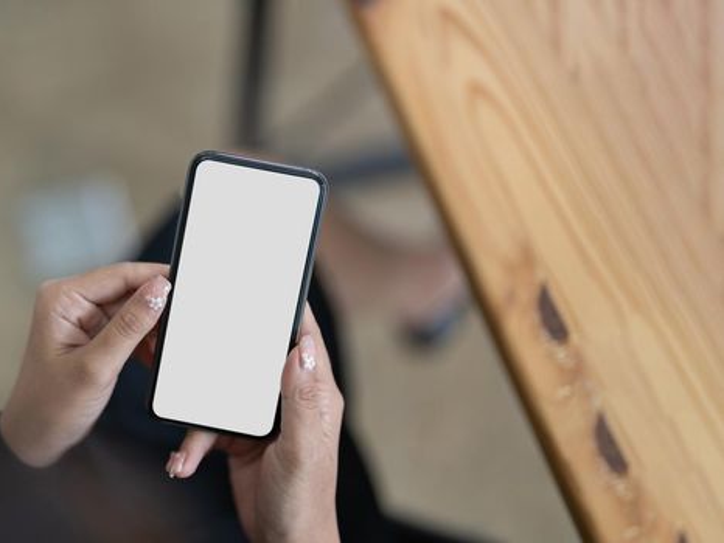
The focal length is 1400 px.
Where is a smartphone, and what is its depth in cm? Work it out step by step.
Location: (236, 293)
Endpoints: (208, 427), (261, 160)
Size in pixels = sqrt((261 - 208)^2 + (427 - 160)^2) = 272 px
True size ≈ 14.3 cm
Depth = focal length * true size / size in pixels = 1400 * 14.3 / 272 = 73.6 cm
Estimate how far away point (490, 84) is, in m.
0.810
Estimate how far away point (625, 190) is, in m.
0.792
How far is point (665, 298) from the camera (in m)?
0.776
